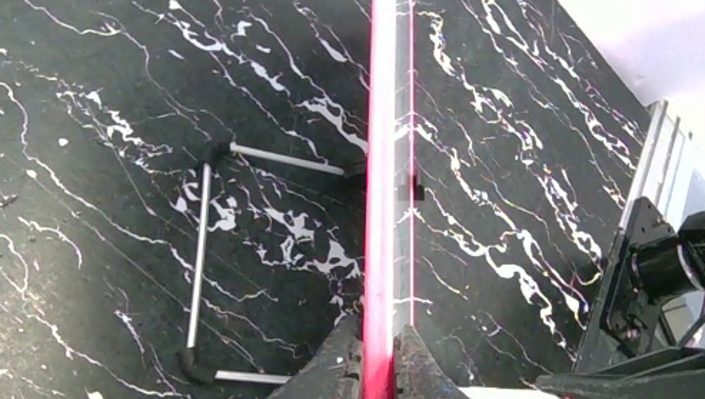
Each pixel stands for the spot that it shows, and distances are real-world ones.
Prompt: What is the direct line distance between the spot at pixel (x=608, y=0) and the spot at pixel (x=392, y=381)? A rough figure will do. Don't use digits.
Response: Seventy-five centimetres.

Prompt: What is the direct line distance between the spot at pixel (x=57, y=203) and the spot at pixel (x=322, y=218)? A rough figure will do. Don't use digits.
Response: Seventeen centimetres.

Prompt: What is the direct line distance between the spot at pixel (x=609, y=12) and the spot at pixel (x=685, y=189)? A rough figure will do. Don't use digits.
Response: Twenty-four centimetres.

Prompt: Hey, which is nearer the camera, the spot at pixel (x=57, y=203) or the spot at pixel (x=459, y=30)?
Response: The spot at pixel (x=57, y=203).

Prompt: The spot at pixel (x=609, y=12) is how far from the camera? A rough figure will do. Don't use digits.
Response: Seventy-six centimetres.

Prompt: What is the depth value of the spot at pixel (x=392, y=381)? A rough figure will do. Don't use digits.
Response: Twelve centimetres.

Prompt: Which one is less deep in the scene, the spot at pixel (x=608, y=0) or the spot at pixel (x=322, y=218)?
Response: The spot at pixel (x=322, y=218).

